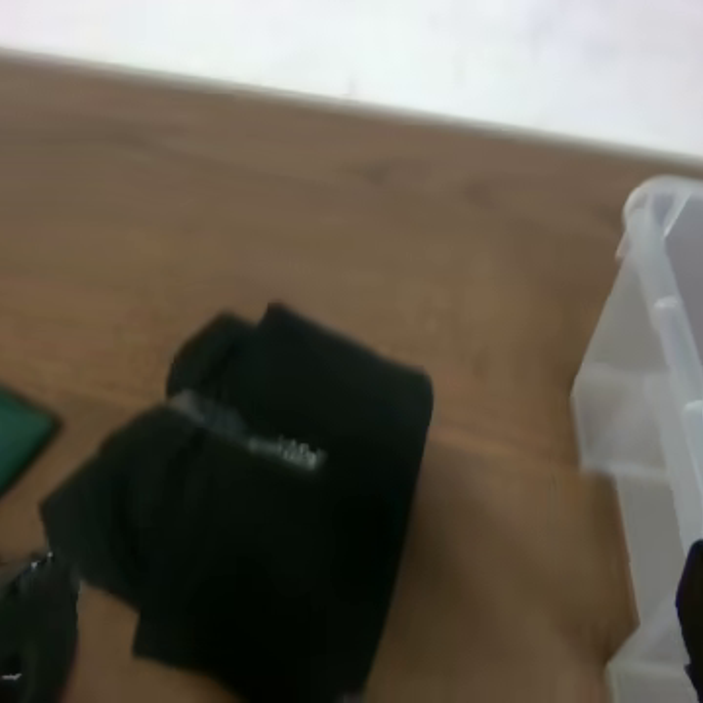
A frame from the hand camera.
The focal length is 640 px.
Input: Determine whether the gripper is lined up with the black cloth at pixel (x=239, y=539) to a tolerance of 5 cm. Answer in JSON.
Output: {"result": false}
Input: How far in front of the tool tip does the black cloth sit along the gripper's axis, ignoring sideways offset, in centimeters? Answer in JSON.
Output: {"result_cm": 12.9}
